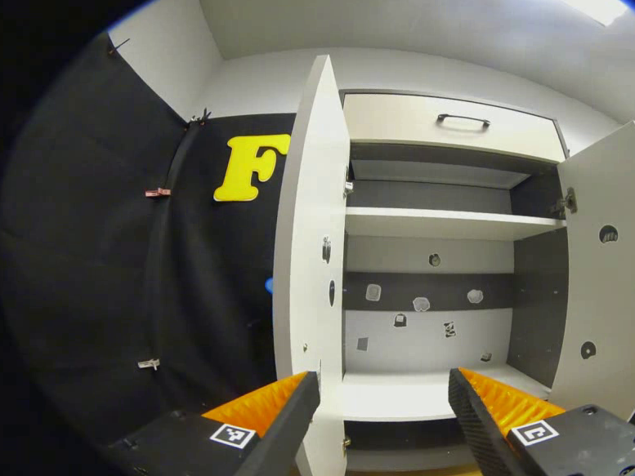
### Between the surface at (567,257) and the bottom shelf @ (391,395), how much farther out is the latter?
1: 0.073 m
2: 0.144 m
2

### The surface at (331,230) closer than 0.54 m to the lens?
1: Yes
2: No
1

### If you measured from the camera, how much farther would the surface at (276,99) be than the shoe cabinet @ (431,117)?
1: 0.631 m
2: 1.233 m
1

### Estimate the camera's range to the dark handle @ (462,120).
1: 0.916 m
2: 0.641 m
3: 0.448 m
3

